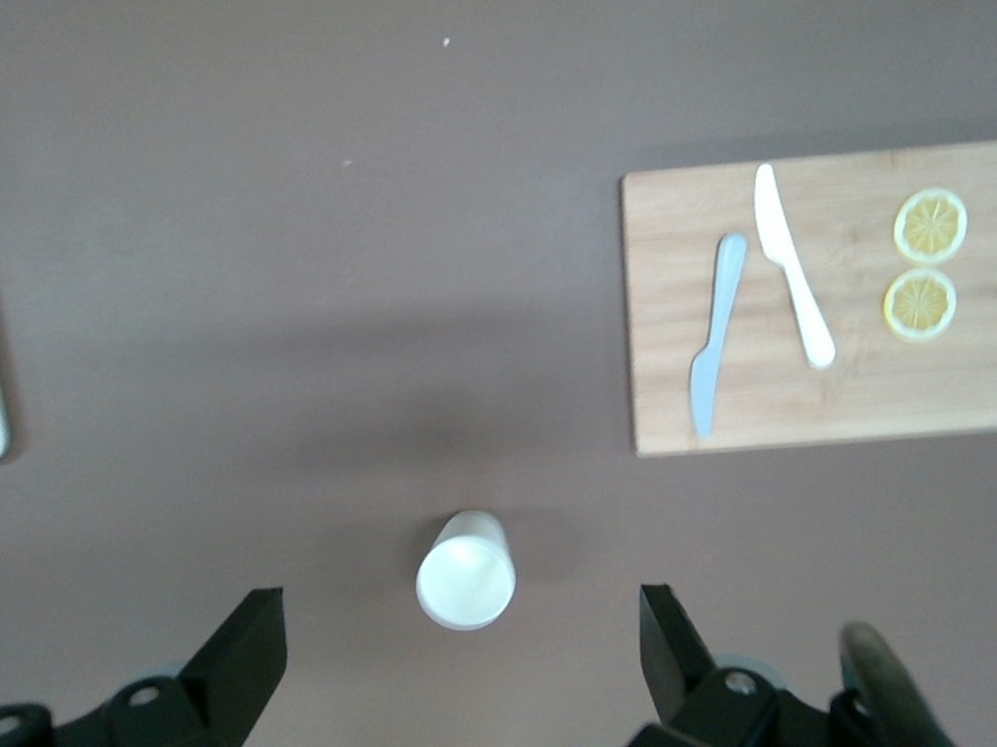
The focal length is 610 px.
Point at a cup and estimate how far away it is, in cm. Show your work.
Position in the image: (465, 582)
Edges: (432, 549), (510, 597)
Apparent span = sqrt((510 - 432)^2 + (597 - 549)^2) = 92 px
Physical span: about 7.4 cm
Depth = focal length * physical span / apparent span = 610 * 7.4 / 92 = 49.1 cm
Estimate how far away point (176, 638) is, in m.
0.585
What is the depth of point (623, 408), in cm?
53.7
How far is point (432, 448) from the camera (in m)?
0.547
